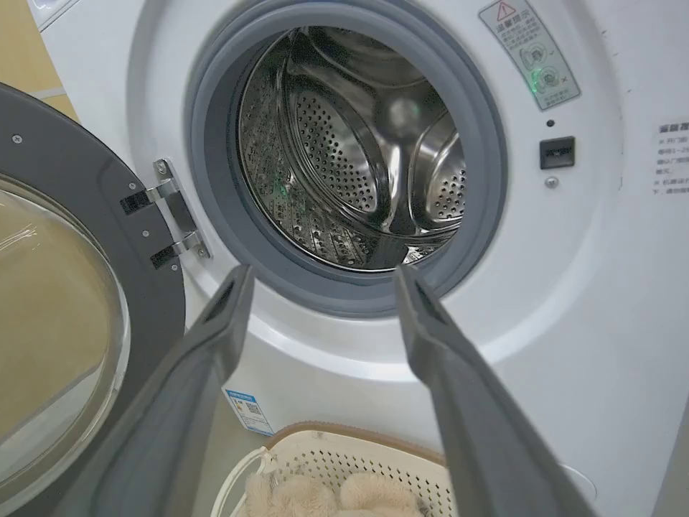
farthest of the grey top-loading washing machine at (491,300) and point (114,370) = not in view
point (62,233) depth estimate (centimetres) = 34.4
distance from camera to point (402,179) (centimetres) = 71.6
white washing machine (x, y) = (577,324)
